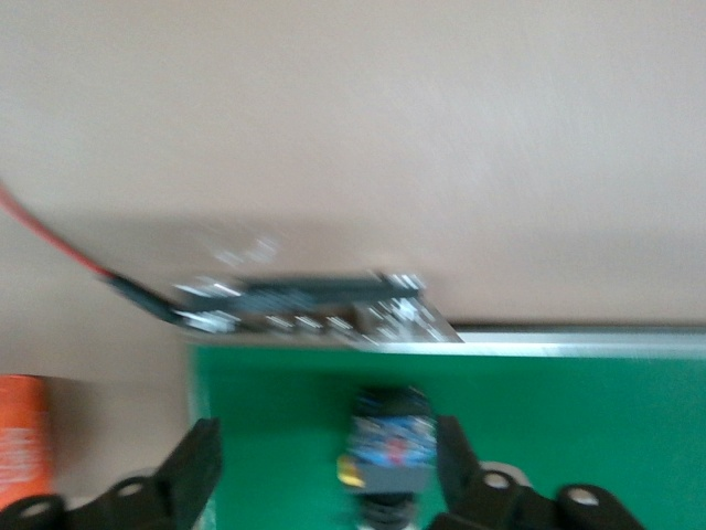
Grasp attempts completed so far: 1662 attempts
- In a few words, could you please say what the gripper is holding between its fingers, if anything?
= Nothing; it appears empty.
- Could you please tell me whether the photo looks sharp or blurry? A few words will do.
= Blurry, with visible motion blur.
- Estimate the camera's range to pixel column 557, row 87. [inches]
= 9.9
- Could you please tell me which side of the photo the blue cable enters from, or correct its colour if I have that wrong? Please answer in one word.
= Red.
- Please identify which of pixel column 214, row 120 and the spot at column 388, row 447 is nearest the camera.
= spot at column 388, row 447
- Need depth of pixel column 607, row 473 from the camera. [inches]
= 9.1
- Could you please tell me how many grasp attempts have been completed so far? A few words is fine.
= 1662 attempts
- How far away from the viewer does pixel column 316, row 362 sit? [inches]
= 8.2
